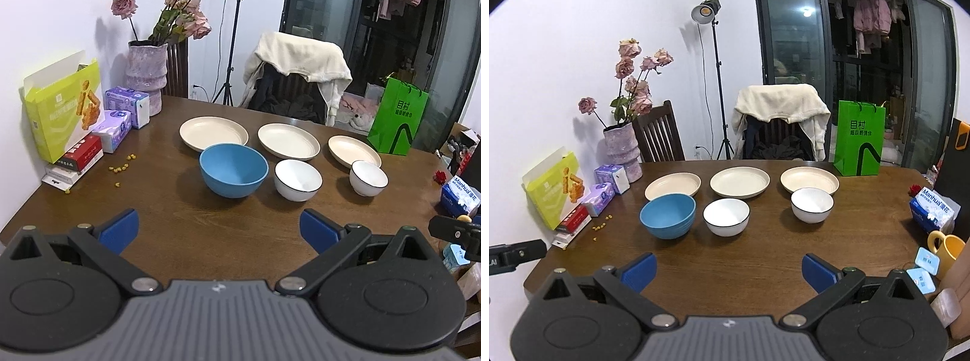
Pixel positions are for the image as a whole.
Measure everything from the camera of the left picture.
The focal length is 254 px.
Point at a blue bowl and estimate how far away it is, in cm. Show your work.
Position in the image: (233, 170)
Opposite edges: (200, 170), (269, 170)
Apparent size = 269 - 200 = 69 px
Actual size ≈ 15.4 cm
Distance = focal length * actual size / apparent size = 254 * 15.4 / 69 = 56.7 cm
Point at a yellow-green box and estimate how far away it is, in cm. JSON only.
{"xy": [62, 111], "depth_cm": 48.3}
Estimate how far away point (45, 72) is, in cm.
44.0
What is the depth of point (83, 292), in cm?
5.0
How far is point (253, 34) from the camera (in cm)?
194.3
